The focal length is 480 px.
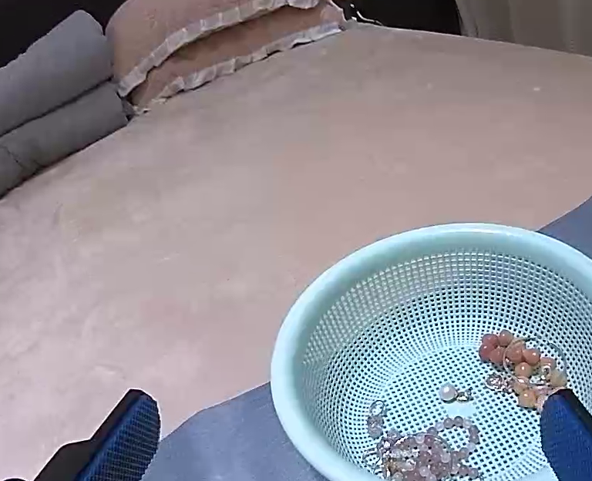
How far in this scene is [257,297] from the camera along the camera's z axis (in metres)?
0.443

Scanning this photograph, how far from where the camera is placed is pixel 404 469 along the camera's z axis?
0.263 metres

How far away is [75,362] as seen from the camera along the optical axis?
17.66 inches

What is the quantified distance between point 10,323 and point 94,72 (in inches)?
31.54

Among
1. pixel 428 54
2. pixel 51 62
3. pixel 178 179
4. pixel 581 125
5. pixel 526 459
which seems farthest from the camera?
pixel 51 62

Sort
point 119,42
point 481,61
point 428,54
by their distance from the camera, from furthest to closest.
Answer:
1. point 119,42
2. point 428,54
3. point 481,61

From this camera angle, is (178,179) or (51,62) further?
(51,62)

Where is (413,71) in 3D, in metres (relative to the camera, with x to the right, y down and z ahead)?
(0.220, -0.328, 0.855)

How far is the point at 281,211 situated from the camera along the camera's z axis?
558 millimetres

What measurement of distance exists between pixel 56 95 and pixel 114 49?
220 mm

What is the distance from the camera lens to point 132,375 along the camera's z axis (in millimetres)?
406

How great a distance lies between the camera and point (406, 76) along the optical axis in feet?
2.722

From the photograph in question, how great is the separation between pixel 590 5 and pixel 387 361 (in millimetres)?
1321

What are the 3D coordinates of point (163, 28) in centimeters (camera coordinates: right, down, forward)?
(-37.5, -58.4, 118.7)

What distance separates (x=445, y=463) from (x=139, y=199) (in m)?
0.616

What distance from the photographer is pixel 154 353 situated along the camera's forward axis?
423 millimetres

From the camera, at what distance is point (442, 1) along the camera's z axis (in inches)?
61.89

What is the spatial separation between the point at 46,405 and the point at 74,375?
0.044 m

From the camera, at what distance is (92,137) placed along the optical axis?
1.142 m

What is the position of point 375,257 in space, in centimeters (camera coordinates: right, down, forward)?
(5.5, 1.2, 33.0)

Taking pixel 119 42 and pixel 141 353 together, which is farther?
pixel 119 42

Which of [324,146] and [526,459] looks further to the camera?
[324,146]

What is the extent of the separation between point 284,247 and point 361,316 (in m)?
0.181
